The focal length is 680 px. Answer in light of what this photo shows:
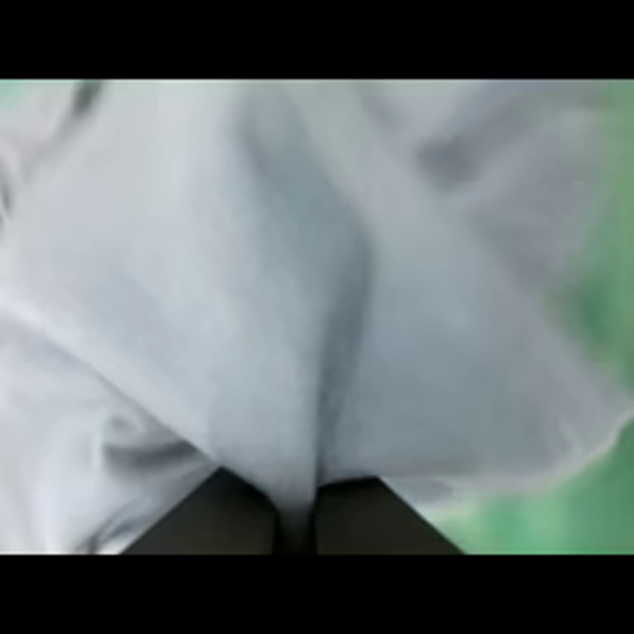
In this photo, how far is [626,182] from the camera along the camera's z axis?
0.217 meters
